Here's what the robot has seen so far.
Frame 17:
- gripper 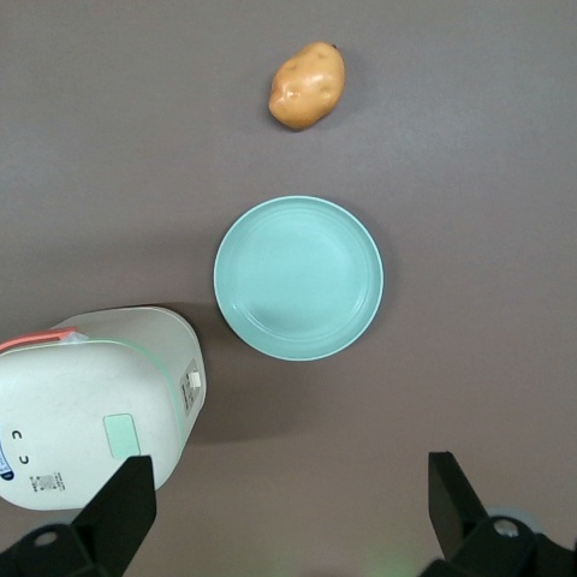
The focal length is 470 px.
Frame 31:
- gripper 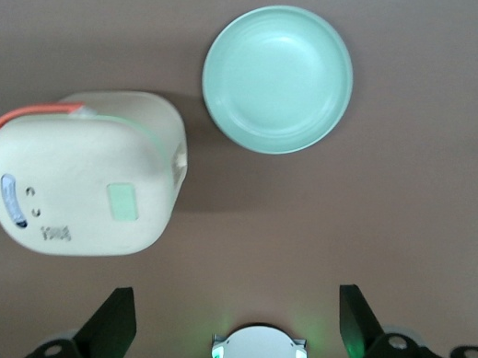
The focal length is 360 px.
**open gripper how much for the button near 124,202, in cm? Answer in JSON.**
{"answer_cm": 2.8}

